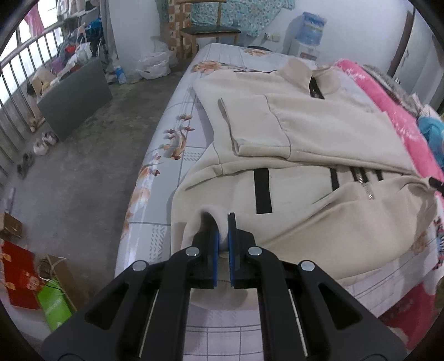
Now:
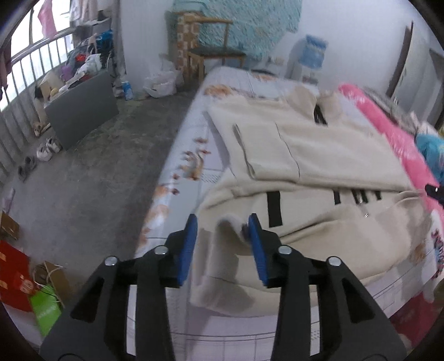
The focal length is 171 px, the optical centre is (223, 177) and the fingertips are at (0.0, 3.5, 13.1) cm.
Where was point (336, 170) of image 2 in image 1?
[333, 146]
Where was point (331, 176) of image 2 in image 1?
[326, 151]
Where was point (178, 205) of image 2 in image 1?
[158, 187]
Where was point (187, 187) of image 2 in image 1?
[168, 167]
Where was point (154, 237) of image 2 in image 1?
[136, 222]
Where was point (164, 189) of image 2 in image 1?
[146, 170]
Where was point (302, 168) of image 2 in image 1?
[294, 142]
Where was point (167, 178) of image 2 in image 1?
[149, 159]
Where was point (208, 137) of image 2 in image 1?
[193, 114]
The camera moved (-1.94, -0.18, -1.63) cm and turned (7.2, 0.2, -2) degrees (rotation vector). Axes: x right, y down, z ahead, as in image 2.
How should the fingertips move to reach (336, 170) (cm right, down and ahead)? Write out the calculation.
In image 1: (333, 146)
Lens distortion: too large to triangulate
Depth ≈ 21.3 cm
Right of the camera ≈ 16.8 cm
Down from the camera ≈ -1.0 cm
Offset = (right, down, depth) - fingertips = (16.8, -1.0, 21.3) - (0.0, 3.5, 13.1) = (16.8, -4.5, 8.2) cm
Between the fingers? no
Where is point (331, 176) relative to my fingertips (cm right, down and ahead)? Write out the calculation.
In image 1: (326, 151)
Lens distortion: too large to triangulate
Depth ≈ 20.4 cm
Right of the camera ≈ 15.0 cm
Down from the camera ≈ -0.1 cm
Offset = (right, down, depth) - fingertips = (15.0, -0.1, 20.4) - (0.0, 3.5, 13.1) = (15.0, -3.6, 7.3) cm
Between the fingers? no
